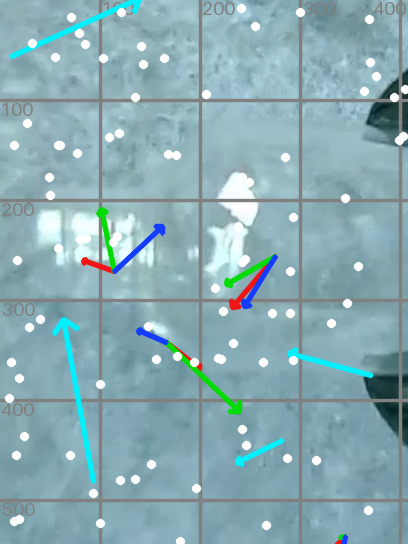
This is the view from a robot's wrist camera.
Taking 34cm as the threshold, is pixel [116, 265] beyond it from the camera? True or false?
false
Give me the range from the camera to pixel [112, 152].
Close to 15.2cm.
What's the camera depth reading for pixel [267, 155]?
That's 15.0cm.
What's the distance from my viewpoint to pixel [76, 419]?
Approximately 15.1cm.
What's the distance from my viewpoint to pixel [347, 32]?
Estimated at 16.4cm.
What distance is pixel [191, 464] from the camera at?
It's 15.7cm away.
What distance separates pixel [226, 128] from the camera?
Roughly 15.4cm from the viewpoint.
